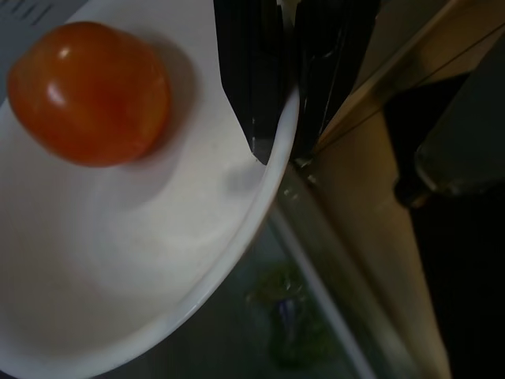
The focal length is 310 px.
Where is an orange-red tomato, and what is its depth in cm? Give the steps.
Position in the image: (87, 92)
Opposite edges: (89, 22), (89, 166)
Size in the image = 166 - 22 = 144 px
True size: about 5.5 cm
Distance from the camera = focal length * true size / size in the image = 310 * 5.5 / 144 = 11.8 cm
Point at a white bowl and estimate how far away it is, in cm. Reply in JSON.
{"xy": [158, 260], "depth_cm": 13.6}
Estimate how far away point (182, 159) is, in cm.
14.7
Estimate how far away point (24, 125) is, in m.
0.120
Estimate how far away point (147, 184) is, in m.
0.154
